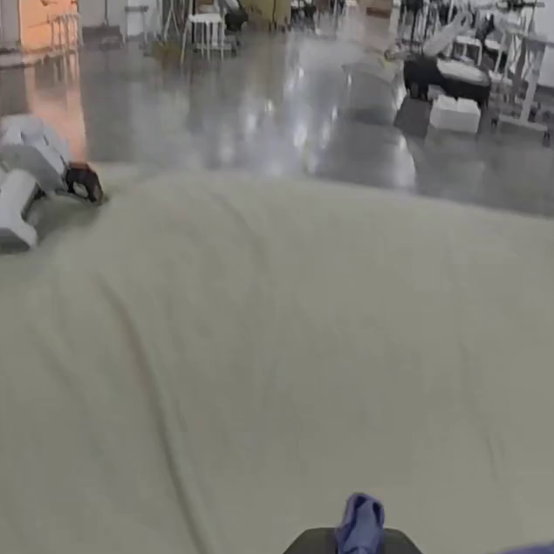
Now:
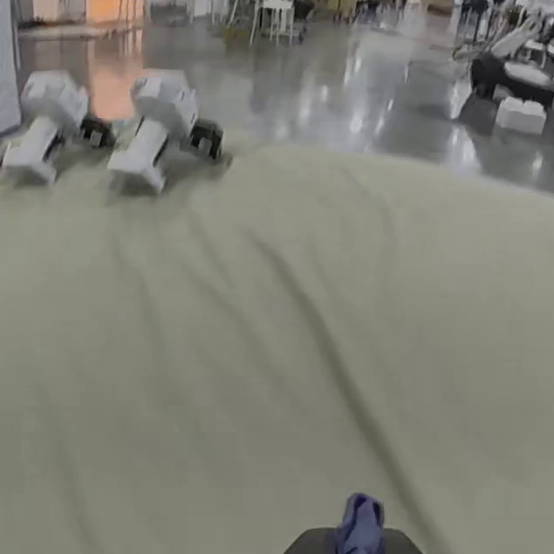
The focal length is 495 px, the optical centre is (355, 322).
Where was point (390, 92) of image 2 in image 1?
[333, 100]
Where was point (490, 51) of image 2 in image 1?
[423, 50]
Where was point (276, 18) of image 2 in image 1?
[206, 33]
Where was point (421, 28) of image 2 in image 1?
[360, 31]
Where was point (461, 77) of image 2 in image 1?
[397, 79]
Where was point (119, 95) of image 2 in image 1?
[59, 123]
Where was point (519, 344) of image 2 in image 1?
[391, 392]
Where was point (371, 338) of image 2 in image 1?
[215, 403]
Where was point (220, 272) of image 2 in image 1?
[69, 335]
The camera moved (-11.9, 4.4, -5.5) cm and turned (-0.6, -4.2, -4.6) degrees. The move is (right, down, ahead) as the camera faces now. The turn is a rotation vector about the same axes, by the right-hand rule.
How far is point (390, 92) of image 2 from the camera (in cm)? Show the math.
In image 1: (333, 100)
Lens distortion: too large to triangulate
Depth by eye ≈ 359.3 cm
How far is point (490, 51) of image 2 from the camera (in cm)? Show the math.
In image 1: (423, 50)
Lens distortion: too large to triangulate
Depth by eye ≈ 355.5 cm
